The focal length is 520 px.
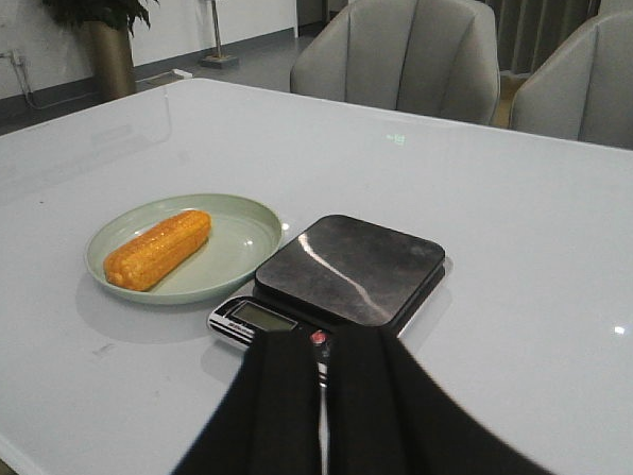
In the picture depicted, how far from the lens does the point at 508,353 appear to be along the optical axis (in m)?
0.430

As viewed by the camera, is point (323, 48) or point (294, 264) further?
point (323, 48)

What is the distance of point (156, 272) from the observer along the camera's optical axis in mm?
494

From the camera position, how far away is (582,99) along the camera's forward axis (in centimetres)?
103.4

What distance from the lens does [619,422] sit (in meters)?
0.373

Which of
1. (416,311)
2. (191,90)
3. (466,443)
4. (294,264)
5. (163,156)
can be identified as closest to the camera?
(466,443)

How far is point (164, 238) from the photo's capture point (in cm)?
50.8

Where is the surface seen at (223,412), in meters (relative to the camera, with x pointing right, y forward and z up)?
(-0.015, 0.083, -0.028)

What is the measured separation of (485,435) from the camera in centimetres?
7.4

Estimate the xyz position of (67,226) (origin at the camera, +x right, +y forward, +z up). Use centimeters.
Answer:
(-29.5, 62.0, 1.3)

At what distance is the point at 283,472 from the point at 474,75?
1114mm

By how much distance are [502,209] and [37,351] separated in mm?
514

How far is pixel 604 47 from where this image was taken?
3.310ft

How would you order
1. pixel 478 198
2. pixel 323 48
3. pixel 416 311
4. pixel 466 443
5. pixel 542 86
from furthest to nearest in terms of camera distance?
pixel 323 48, pixel 542 86, pixel 478 198, pixel 416 311, pixel 466 443

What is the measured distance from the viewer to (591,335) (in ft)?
1.469

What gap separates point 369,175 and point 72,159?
1.474 ft

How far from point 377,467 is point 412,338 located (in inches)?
15.14

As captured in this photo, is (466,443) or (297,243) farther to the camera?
(297,243)

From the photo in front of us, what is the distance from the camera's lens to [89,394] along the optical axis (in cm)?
40.1

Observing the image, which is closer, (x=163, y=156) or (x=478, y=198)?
(x=478, y=198)

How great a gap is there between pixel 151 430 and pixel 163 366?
2.44 inches

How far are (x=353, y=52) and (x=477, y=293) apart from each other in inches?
35.51

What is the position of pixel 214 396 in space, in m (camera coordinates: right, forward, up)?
(-0.077, 0.397, -0.119)
